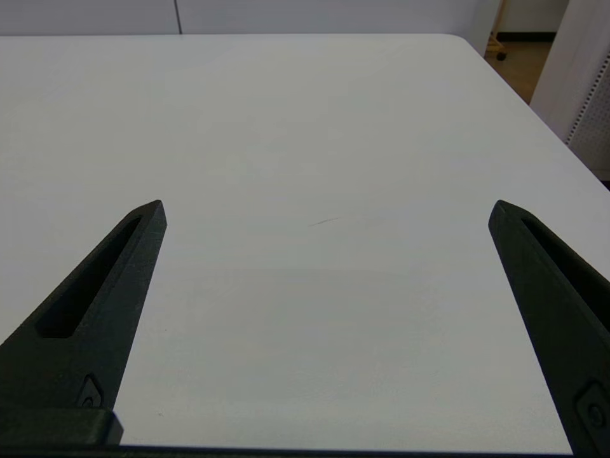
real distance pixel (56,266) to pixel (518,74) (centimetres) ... 270.6
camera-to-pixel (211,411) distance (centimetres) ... 21.5
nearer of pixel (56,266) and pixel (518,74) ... pixel (56,266)
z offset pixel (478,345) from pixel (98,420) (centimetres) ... 19.7
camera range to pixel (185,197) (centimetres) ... 33.9
